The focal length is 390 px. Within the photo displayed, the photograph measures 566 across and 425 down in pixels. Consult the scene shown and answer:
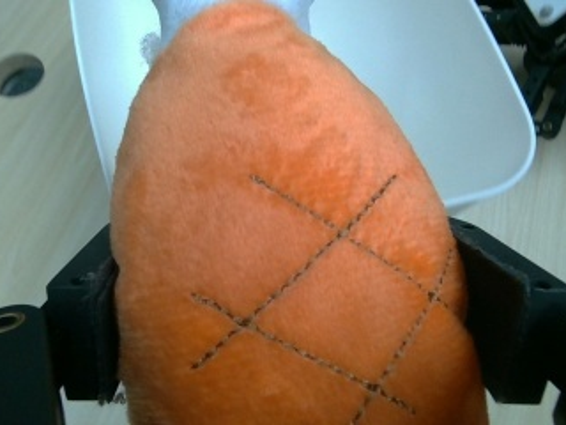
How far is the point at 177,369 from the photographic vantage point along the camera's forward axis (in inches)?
2.43

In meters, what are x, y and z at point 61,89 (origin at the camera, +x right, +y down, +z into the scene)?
(-0.197, -0.109, 0.325)

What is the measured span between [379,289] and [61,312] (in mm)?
55

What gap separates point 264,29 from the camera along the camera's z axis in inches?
2.93

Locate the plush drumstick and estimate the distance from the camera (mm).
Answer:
(285, 231), 65 mm

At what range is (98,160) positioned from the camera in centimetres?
30.7

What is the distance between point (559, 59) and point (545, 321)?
0.29 m

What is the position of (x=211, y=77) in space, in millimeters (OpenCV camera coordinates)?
(-13, -25, 70)

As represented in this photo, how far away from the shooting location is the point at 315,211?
0.07 m

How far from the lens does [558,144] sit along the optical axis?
355mm

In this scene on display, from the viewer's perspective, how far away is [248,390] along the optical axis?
0.06m

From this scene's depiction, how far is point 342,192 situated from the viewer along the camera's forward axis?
6.8cm

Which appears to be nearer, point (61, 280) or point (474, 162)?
point (61, 280)

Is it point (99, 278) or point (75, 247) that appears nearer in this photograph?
point (99, 278)

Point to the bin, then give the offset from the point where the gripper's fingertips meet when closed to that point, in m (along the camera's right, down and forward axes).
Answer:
[444, 114], offset (0.094, -0.065, 0.118)

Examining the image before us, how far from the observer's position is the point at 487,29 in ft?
0.66

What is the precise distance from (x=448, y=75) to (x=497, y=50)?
35 mm

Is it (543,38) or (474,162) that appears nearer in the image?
(474,162)
